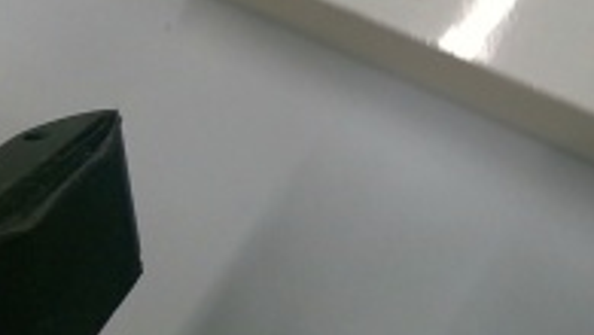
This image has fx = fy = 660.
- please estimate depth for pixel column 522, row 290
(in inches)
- 4.6 in
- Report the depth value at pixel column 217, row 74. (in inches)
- 5.6 in
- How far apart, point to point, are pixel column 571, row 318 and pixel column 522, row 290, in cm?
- 1.0 cm
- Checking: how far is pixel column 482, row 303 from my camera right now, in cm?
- 11.8 cm
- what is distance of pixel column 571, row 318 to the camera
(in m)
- 0.114 m
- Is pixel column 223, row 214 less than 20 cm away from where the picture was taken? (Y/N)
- Y
